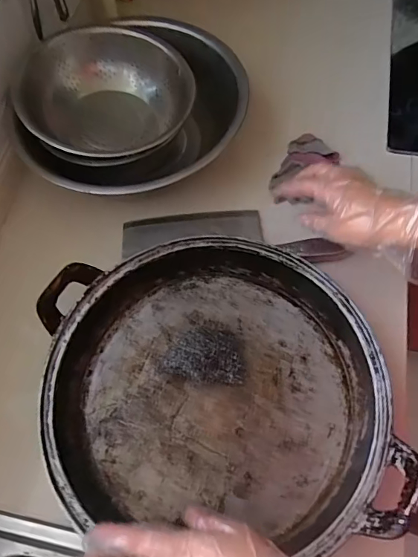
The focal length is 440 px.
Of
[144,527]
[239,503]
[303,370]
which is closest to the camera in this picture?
[144,527]

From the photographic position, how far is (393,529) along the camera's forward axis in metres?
0.359

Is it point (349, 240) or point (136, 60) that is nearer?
point (349, 240)

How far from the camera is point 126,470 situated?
0.457 meters

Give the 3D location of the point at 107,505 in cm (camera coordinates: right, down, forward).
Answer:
(-10.2, 22.8, 44.0)

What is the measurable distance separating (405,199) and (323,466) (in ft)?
0.921

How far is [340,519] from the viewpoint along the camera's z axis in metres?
0.388

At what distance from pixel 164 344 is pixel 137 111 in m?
0.365

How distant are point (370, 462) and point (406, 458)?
0.034 meters

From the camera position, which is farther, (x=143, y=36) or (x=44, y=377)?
(x=143, y=36)

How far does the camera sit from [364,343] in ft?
1.481

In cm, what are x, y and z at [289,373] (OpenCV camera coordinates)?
(9.1, 10.6, 49.2)

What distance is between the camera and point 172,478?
1.479 feet

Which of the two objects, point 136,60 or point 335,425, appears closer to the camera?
point 335,425

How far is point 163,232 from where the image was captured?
58.5cm

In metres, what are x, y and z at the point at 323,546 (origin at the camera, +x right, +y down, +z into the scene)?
(0.099, 0.231, 0.376)

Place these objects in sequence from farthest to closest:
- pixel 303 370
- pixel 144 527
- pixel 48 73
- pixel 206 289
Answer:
pixel 48 73, pixel 206 289, pixel 303 370, pixel 144 527

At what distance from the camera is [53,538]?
1.429 ft

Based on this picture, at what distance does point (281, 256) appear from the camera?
19.69 inches

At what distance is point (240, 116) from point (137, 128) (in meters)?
0.169

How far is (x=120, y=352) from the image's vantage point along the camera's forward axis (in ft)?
1.677

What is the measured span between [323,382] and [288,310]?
92 mm

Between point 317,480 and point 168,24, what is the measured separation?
2.130 ft
